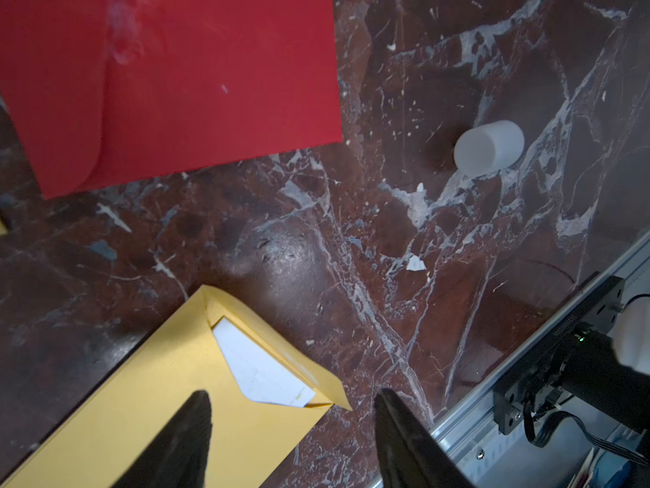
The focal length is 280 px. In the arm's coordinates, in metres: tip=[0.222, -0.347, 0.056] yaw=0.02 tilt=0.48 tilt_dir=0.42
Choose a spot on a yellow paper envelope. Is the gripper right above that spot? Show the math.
Yellow paper envelope: at (81, 460)
Going straight down, the gripper lands at: (257, 342)
Error right in the picture ≈ -0.075 m
Error up in the picture ≈ -0.035 m
Picture right, in the arm's axes = (cos(yaw), sin(yaw)) = (cos(0.02), sin(0.02)) = (1.000, 0.020)
Picture up, in the arm's axes = (-sin(yaw), cos(yaw)) = (-0.020, 1.000)
Move = error right · picture right + error up · picture up = -0.075 · (1.000, 0.020) + (-0.035) · (-0.020, 1.000) = (-0.074, -0.037) m
New position = tip + move = (0.222, -0.347) + (-0.074, -0.037) = (0.148, -0.384) m
Distance to move = √((-0.074)² + (-0.037)²) = 0.083 m
Lined up (within 0.02 m)? 0.083 ≥ 0.02, so no
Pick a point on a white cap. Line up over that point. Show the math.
White cap: at (489, 149)
Going straight down, the gripper lands at: (257, 342)
Error right in the picture ≈ 0.119 m
Error up in the picture ≈ 0.080 m
Picture right, in the arm's axes = (cos(yaw), sin(yaw)) = (cos(0.02), sin(0.02)) = (1.000, 0.020)
Picture up, in the arm's axes = (-sin(yaw), cos(yaw)) = (-0.020, 1.000)
Move = error right · picture right + error up · picture up = 0.119 · (1.000, 0.020) + 0.080 · (-0.020, 1.000) = (0.117, 0.082) m
New position = tip + move = (0.222, -0.347) + (0.117, 0.082) = (0.339, -0.265) m
Distance to move = √(0.117² + 0.082²) = 0.143 m
Lined up already (within 0.02 m)? 0.143 ≥ 0.02, so no
